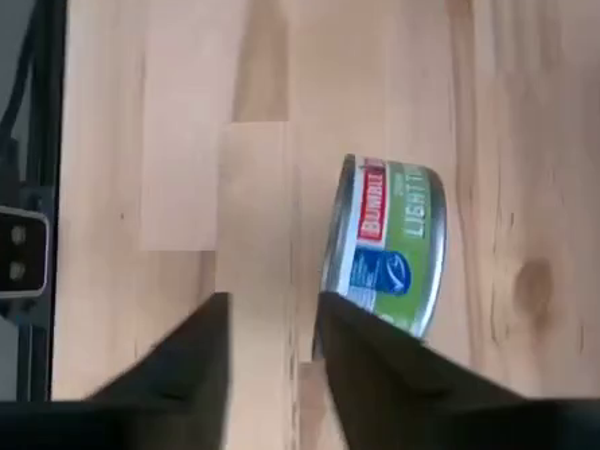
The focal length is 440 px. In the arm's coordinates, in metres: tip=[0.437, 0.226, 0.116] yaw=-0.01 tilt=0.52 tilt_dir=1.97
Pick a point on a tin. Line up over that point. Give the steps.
Tin: pixel (382, 272)
Going straight down, the gripper lands at: (311, 296)
Gap right in the picture ≈ 0.027 m
Gap up in the picture ≈ 0.010 m
Picture right, in the arm's axes = (cos(yaw), sin(yaw)) = (cos(-0.01), sin(-0.01)) = (1.000, -0.010)
Picture up, in the arm's axes = (-sin(yaw), cos(yaw)) = (0.010, 1.000)
Move = gap right × picture right + gap up × picture up = 0.027 × (1.000, -0.010) + 0.010 × (0.010, 1.000) = (0.027, 0.010) m
Goal = tip + move = (0.437, 0.226) + (0.027, 0.010) = (0.464, 0.236) m
Length of the move = √(0.027² + 0.010²) = 0.029 m
Lined up before moving (within 0.02 m)? 0.029 ≥ 0.02, so no
